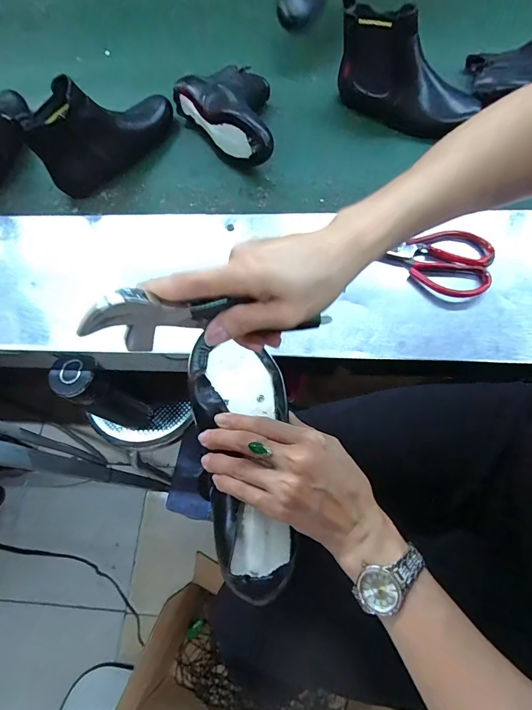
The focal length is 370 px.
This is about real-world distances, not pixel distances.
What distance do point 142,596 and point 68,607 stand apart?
221 mm

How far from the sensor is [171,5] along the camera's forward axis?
0.873 metres

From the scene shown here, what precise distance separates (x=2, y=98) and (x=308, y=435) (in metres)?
0.844

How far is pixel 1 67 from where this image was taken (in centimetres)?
81.2

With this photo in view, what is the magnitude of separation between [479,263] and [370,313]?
0.156 meters

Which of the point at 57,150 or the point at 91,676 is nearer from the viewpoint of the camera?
the point at 57,150

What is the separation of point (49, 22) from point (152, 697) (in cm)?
158.5

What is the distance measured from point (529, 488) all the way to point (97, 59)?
109.1cm

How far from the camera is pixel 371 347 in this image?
18.30 inches

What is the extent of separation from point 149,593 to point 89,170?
109.3 centimetres

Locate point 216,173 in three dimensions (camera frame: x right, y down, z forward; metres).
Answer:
(-0.083, -0.307, 0.642)

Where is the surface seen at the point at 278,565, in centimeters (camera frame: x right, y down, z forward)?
(1.0, 15.8, 27.8)

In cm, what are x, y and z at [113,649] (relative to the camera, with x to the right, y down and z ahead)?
(-41.9, 81.1, 103.0)

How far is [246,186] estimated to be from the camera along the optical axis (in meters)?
0.631

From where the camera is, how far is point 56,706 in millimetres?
998

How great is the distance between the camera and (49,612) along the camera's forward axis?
1.086 meters

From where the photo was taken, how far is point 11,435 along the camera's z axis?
570 mm

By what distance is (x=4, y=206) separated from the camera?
0.664m

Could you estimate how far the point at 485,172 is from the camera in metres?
0.264

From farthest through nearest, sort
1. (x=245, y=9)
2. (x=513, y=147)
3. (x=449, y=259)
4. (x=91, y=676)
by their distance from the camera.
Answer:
(x=91, y=676) > (x=245, y=9) > (x=449, y=259) > (x=513, y=147)

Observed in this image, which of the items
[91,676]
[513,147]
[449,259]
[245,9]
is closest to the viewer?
[513,147]

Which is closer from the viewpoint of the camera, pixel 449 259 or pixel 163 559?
pixel 449 259

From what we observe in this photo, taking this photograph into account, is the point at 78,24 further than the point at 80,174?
Yes
